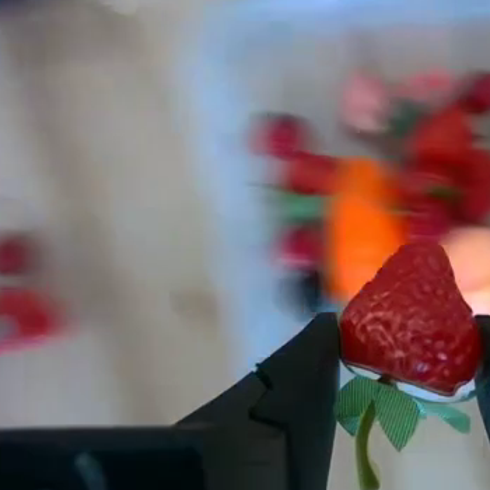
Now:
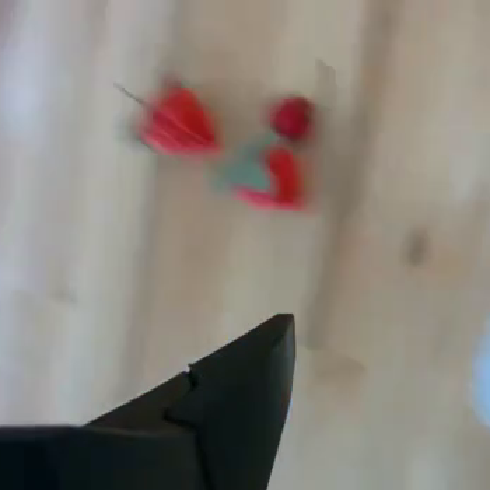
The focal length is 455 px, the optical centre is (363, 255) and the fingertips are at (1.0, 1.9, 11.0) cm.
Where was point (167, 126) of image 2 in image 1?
out of view
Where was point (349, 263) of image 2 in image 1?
[138, 352]
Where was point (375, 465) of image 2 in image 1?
out of view
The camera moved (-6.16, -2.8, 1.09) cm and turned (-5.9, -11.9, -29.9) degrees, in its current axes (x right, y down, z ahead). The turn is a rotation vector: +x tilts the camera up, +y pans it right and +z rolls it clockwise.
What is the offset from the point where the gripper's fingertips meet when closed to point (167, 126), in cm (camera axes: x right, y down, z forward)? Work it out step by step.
Same point in image 1: out of view, so can't triangulate
Depth ~ 21.9 cm
Right of the camera = (x - centre x) * depth / focal length = (167 - 363) * 21.9 / 455 = -9.4 cm
Down from the camera = (y - centre y) * depth / focal length = (126 - 255) * 21.9 / 455 = -6.2 cm
From the fingertips = (right, down, depth) - fingertips = (-9.4, -6.2, 21.9) - (1.0, 1.9, 11.0) = (-10.4, -8.1, 10.9) cm
Would the fingertips close on that exact spot? no
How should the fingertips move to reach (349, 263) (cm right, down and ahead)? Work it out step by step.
Same point in image 1: (138, 352)
Lens distortion: small
Without the rotation = (138, 352) rotated by (5.9, 11.9, 29.9) degrees = (238, 209)
Shift in x = 238 - 349 = -111 px
Pixels from centre = 238 - 363 = -125 px
Depth = (focal length * move right - pixels from centre * move ahead) / shift = (455 * (-6.16) - (-125) * 1.09) / (-111) = (-2802.8 - (-136.25)) / (-111) = -2666.55 / (-111) = 24.0 cm
Right of the camera = (x - centre x) * depth / focal length = (349 - 363) * 24.0 / 455 = -0.7 cm
Down from the camera = (y - centre y) * depth / focal length = (263 - 255) * 24.0 / 455 = 0.4 cm
From the fingertips = (right, down, depth) - fingertips = (-0.7, 0.4, 24.0) - (1.0, 1.9, 11.0) = (-1.7, -1.5, 13.0) cm
Would the fingertips close on that exact spot? no
